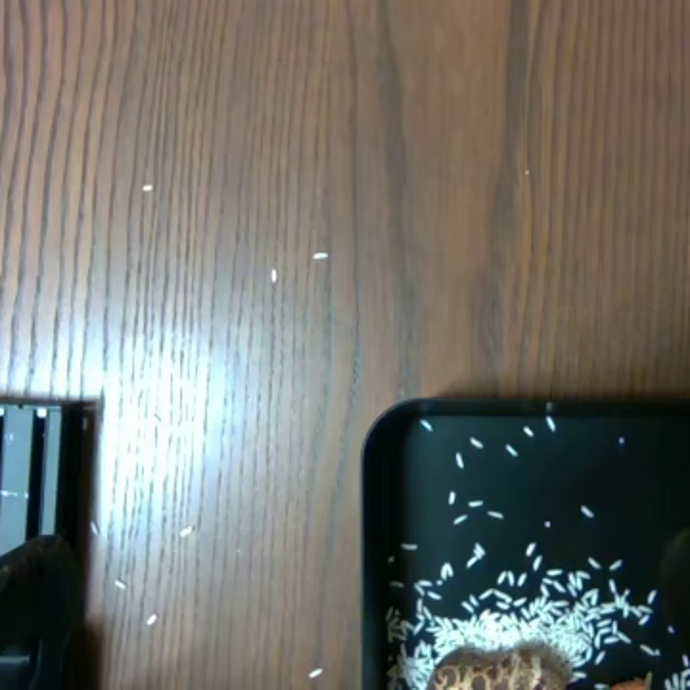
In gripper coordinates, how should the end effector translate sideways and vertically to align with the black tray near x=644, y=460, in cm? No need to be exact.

right 13 cm and down 10 cm

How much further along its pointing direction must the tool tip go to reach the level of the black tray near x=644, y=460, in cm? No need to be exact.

approx. 16 cm

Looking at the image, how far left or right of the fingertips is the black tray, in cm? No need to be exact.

right 13 cm

